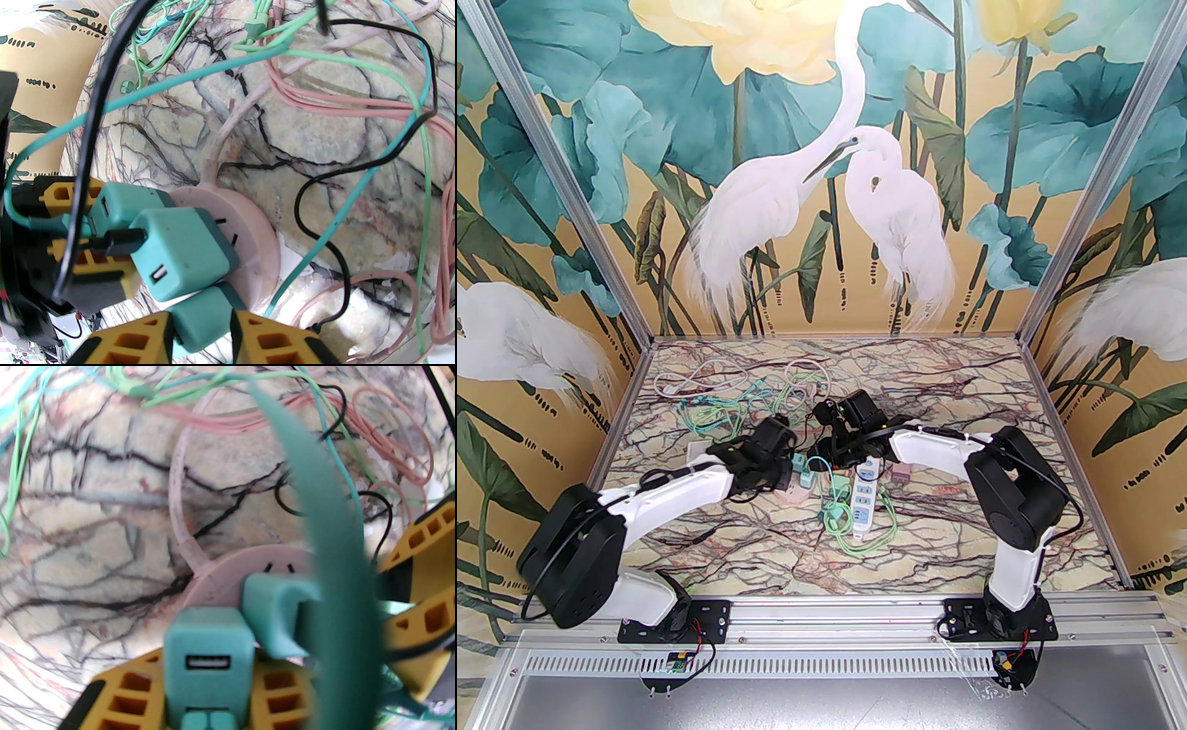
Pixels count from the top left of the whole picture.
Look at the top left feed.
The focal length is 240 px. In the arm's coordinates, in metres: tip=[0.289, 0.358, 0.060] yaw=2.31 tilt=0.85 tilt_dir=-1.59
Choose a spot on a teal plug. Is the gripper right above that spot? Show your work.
Teal plug: pixel (201, 312)
Going straight down, the gripper lands at: (250, 282)
Gap right in the picture: about -0.005 m
Gap up in the picture: about -0.007 m
Picture right, in the arm's axes = (cos(yaw), sin(yaw)) = (cos(2.31), sin(2.31)) = (-0.674, 0.739)
Picture up, in the arm's axes = (-sin(yaw), cos(yaw)) = (-0.739, -0.674)
Move = gap right * picture right + gap up * picture up = -0.005 * (-0.674, 0.739) + (-0.007) * (-0.739, -0.674) = (0.009, 0.001) m
Target = tip + move = (0.289, 0.358) + (0.009, 0.001) = (0.298, 0.359) m
Length of the move = sqrt(0.009^2 + 0.001^2) = 0.009 m
Lined up (within 0.02 m)? 0.009 < 0.02, so yes
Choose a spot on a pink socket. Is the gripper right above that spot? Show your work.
Pink socket: pixel (256, 248)
Going straight down, the gripper lands at: (250, 282)
Gap right in the picture: about 0.001 m
Gap up in the picture: about 0.018 m
Picture right, in the arm's axes = (cos(yaw), sin(yaw)) = (cos(2.31), sin(2.31)) = (-0.674, 0.739)
Picture up, in the arm's axes = (-sin(yaw), cos(yaw)) = (-0.739, -0.674)
Move = gap right * picture right + gap up * picture up = 0.001 * (-0.674, 0.739) + 0.018 * (-0.739, -0.674) = (-0.014, -0.011) m
Target = tip + move = (0.289, 0.358) + (-0.014, -0.011) = (0.275, 0.347) m
Length of the move = sqrt((-0.014)^2 + (-0.011)^2) = 0.018 m
Lined up (within 0.02 m)? 0.018 < 0.02, so yes
